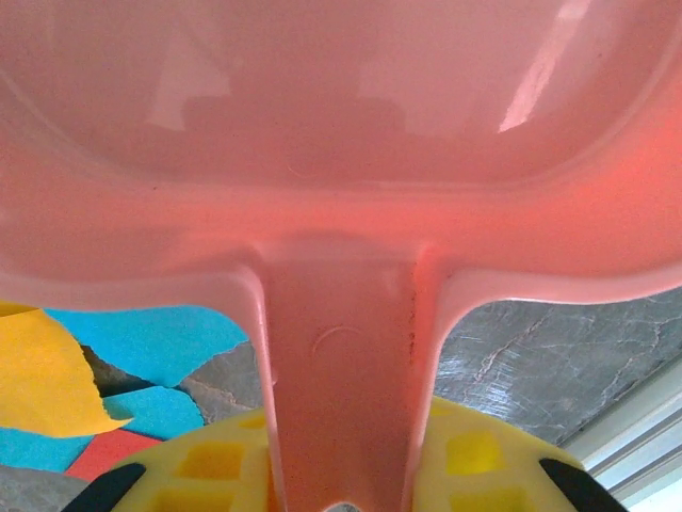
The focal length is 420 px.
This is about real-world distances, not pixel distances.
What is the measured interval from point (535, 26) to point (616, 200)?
0.036 meters

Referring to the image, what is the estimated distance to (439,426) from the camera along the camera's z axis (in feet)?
0.237

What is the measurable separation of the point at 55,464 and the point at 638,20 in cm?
21.1

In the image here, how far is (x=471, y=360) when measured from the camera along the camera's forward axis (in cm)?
14.3

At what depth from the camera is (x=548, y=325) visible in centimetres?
13.7

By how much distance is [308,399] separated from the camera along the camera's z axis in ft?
0.214

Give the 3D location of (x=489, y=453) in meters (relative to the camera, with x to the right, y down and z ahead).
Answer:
(0.025, 0.032, 0.067)

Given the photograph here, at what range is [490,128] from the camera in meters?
0.085

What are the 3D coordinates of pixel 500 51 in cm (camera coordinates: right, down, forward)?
(3.2, -4.0, 8.0)

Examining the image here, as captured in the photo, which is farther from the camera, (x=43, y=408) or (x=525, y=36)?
(x=43, y=408)

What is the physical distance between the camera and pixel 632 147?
7.7cm

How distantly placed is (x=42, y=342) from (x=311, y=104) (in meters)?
0.097

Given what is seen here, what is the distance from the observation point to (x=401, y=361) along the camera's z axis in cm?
6.4

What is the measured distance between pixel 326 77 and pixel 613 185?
57 mm

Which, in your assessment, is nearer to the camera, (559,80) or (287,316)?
(287,316)

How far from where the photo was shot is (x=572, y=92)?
8.2cm

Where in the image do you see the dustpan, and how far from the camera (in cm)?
(341, 107), 8.3 cm

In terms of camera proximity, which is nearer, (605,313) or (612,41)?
(612,41)
